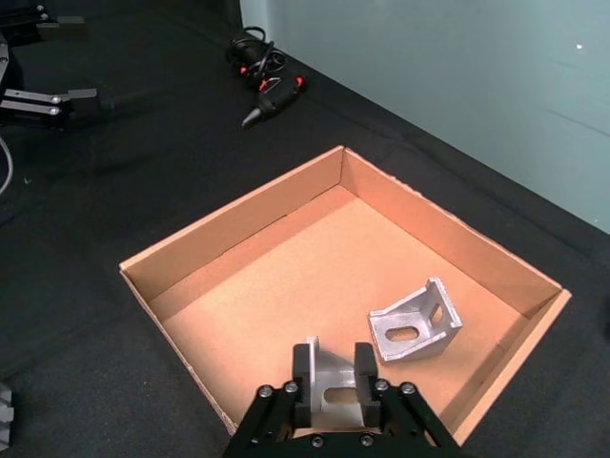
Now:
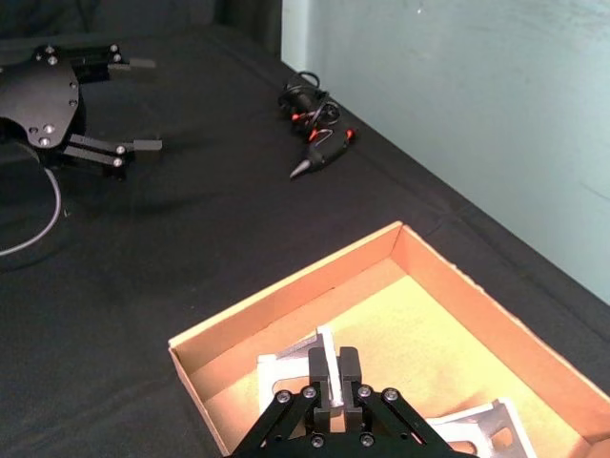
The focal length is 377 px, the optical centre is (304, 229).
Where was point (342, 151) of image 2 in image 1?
[293, 97]
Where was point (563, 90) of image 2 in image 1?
[511, 14]
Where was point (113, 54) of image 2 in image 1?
[40, 14]
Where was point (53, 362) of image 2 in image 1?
[22, 304]
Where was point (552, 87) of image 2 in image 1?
[500, 13]
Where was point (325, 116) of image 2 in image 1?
[272, 65]
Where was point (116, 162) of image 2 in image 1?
[53, 111]
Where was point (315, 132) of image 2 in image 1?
[264, 82]
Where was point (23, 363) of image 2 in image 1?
out of view
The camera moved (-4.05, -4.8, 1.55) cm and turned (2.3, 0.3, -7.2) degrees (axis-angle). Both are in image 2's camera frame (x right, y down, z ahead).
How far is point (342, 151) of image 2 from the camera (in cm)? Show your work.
In image 1: (293, 97)
Lens distortion: small
Without the rotation = (293, 97) rotated by (-2.3, -0.3, 7.2) degrees = (307, 113)
Disparity in y = 113 - 151 = -38 px
Pixels from centre = 113 - 229 = -116 px
Depth = (focal length * move down - pixels from centre * move ahead) / disparity = (377 * (-4.8) - (-116) * 1.55) / (-38) = (-1809.6 - (-179.8)) / (-38) = -1629.8 / (-38) = 42.9 cm
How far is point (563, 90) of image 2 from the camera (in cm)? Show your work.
In image 1: (511, 14)
Lens distortion: small
Without the rotation = (511, 14) rotated by (-2.3, -0.3, 7.2) degrees = (528, 61)
Disparity in x = 528 - 563 = -35 px
Pixels from centre = 528 - 304 = 224 px
Depth = (focal length * move right - pixels from centre * move ahead) / disparity = (377 * (-4.05) - 224 * 1.55) / (-35) = (-1526.85 - 347.2) / (-35) = -1874.05 / (-35) = 53.5 cm
